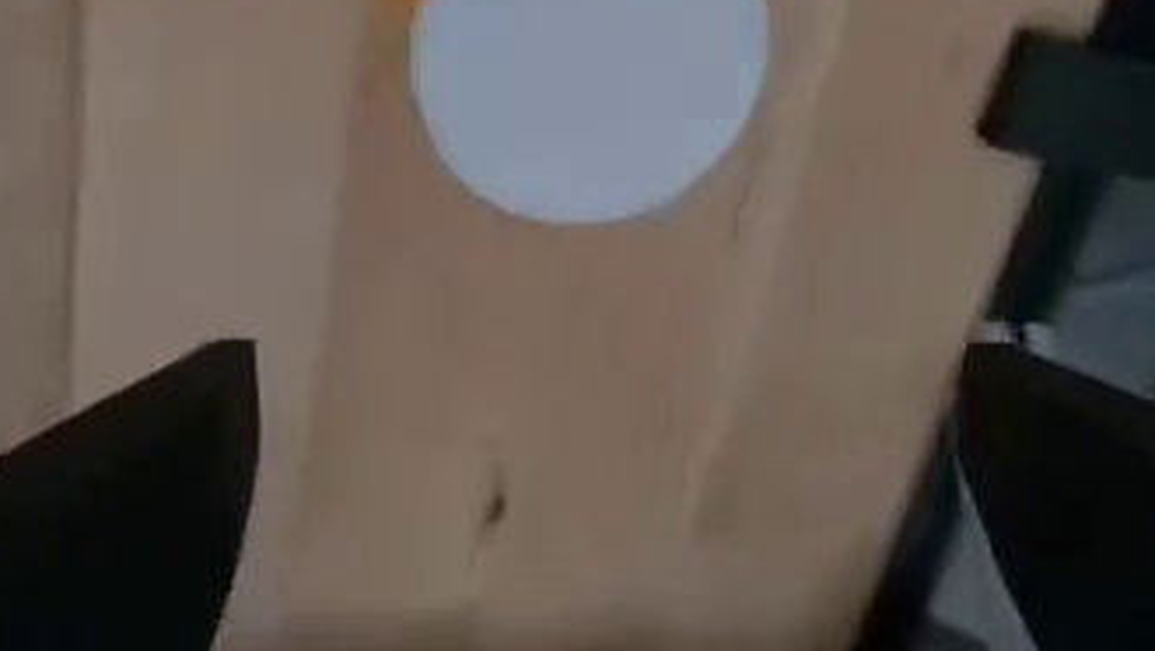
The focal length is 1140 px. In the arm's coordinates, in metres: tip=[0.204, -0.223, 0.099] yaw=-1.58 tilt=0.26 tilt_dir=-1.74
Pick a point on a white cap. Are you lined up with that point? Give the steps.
White cap: pixel (589, 26)
Going straight down, the gripper lands at: (506, 213)
Gap right in the image ≈ 0.011 m
Gap up in the image ≈ 0.025 m
Image right, in the arm's axes = (cos(yaw), sin(yaw)) = (cos(-1.58), sin(-1.58)) = (-0.009, -1.000)
Image up, in the arm's axes = (-sin(yaw), cos(yaw)) = (1.000, -0.009)
Move = gap right × image right + gap up × image up = 0.011 × (-0.009, -1.000) + 0.025 × (1.000, -0.009) = (0.025, -0.011) m
Goal = tip + move = (0.204, -0.223) + (0.025, -0.011) = (0.229, -0.234) m
Length of the move = √(0.025² + (-0.011)²) = 0.027 m
Lined up (within 0.02 m)? 0.027 ≥ 0.02, so no
